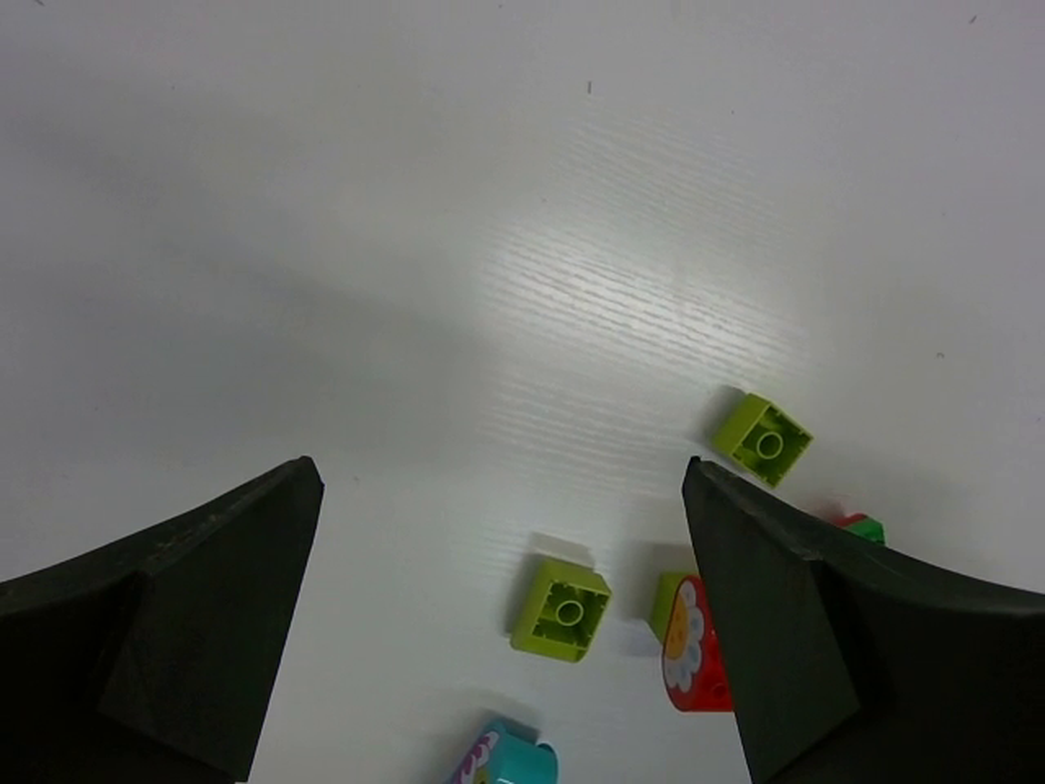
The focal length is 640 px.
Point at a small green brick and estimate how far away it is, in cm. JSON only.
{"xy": [567, 600], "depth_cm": 29.4}
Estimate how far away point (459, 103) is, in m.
0.258
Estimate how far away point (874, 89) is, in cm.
28.8
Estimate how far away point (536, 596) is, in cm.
29.8
